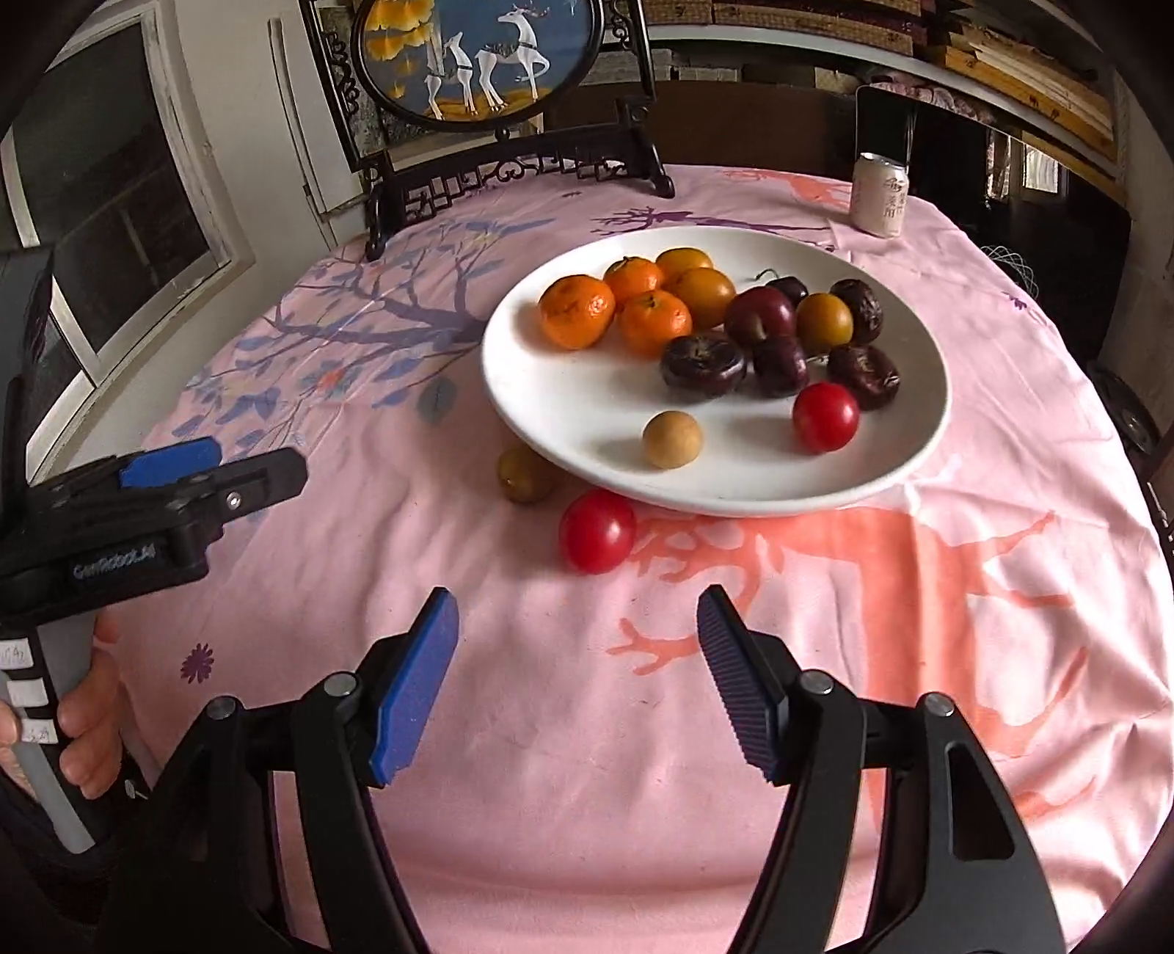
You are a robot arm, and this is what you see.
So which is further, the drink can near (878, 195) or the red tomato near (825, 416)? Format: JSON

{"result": "drink can"}

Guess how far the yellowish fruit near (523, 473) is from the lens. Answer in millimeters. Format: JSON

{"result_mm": 183}

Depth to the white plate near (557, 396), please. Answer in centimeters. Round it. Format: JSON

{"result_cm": 23}

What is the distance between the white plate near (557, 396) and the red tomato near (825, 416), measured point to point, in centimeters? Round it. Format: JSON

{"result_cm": 13}

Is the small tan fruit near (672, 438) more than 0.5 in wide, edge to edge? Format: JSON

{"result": true}

